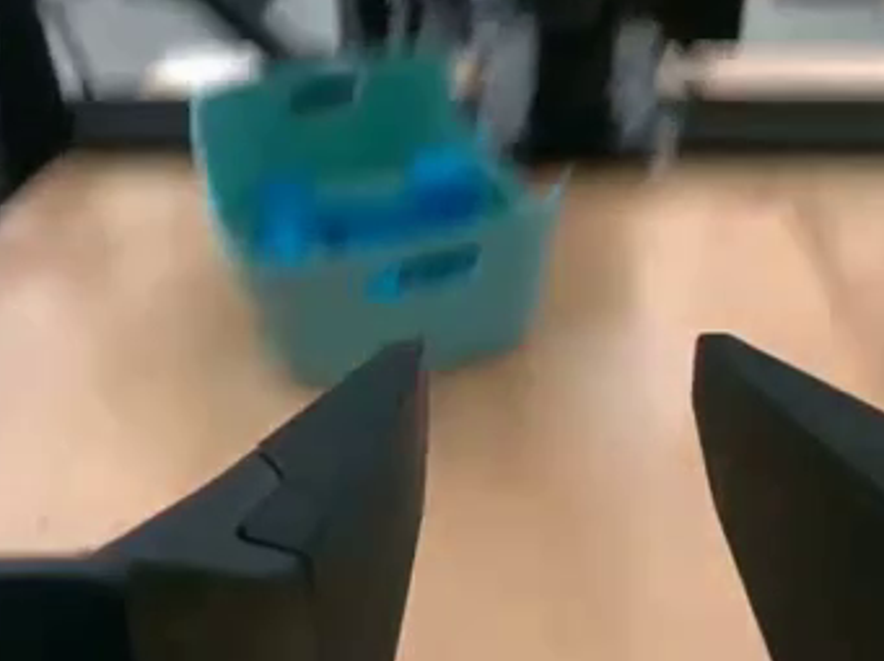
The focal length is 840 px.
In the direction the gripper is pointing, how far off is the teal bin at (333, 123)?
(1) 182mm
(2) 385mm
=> (2)
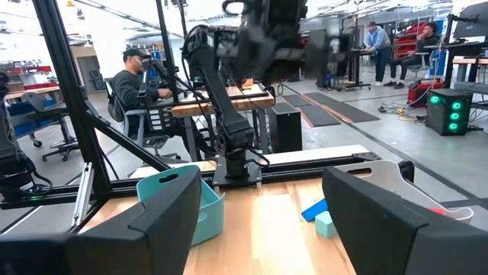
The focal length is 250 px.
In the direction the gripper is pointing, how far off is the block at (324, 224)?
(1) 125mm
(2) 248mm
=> (2)
